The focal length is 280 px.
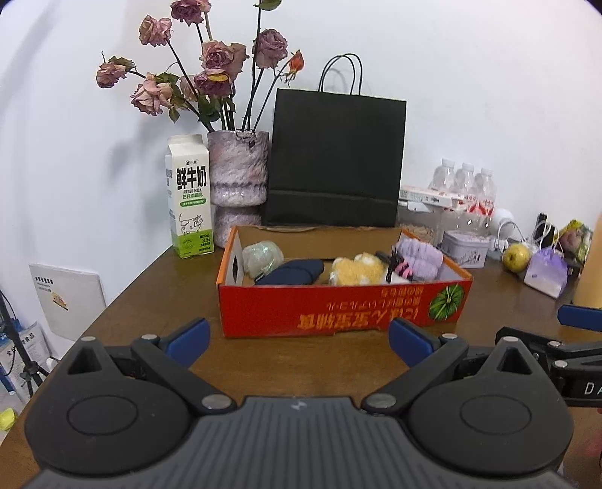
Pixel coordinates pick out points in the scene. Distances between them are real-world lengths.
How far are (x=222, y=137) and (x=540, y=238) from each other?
2.873 ft

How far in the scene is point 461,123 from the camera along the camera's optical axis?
22.08 inches

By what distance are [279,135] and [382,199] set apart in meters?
0.230

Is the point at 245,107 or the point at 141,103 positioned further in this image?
the point at 245,107

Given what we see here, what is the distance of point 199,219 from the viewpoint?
504 millimetres

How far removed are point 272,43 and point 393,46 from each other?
33.3 centimetres

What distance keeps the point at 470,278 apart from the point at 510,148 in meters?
0.530

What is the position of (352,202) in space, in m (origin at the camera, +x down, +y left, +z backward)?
(-0.092, -0.101, -0.526)

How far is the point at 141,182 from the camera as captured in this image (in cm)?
62.2

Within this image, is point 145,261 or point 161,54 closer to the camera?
point 161,54

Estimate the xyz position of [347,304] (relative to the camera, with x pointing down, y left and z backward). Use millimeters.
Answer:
(59, -54, -306)

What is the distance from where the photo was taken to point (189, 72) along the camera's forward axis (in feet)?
1.726

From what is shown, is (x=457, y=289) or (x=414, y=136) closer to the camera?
(x=457, y=289)

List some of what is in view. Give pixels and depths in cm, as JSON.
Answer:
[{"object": "red cardboard box", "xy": [338, 312], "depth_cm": 30.9}, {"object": "black paper bag", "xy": [334, 162], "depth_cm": 50.4}, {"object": "wooden table", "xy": [158, 300], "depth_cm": 36.5}, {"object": "milk carton", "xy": [190, 196], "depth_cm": 48.0}]

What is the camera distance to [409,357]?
111mm

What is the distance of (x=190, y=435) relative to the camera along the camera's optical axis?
0.150 feet

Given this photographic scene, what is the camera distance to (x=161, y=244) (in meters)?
0.681

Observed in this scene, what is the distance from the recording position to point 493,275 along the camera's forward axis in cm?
50.7
